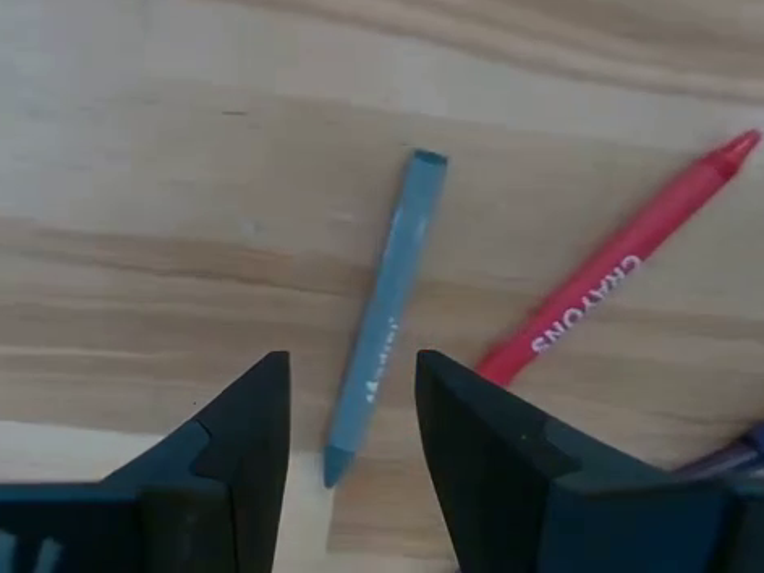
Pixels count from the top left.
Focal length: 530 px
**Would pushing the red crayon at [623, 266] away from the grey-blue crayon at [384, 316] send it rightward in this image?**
Yes.

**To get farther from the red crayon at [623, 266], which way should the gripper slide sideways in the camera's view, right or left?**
Left.

